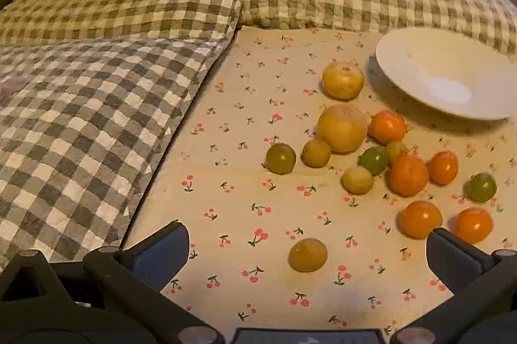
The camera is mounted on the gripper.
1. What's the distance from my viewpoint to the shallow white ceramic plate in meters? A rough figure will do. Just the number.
0.50
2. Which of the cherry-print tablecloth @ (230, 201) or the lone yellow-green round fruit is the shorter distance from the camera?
lone yellow-green round fruit
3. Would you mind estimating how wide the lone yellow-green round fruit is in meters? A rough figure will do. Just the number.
0.03
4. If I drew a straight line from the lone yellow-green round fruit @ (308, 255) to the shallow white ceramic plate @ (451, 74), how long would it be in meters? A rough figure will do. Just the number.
0.36
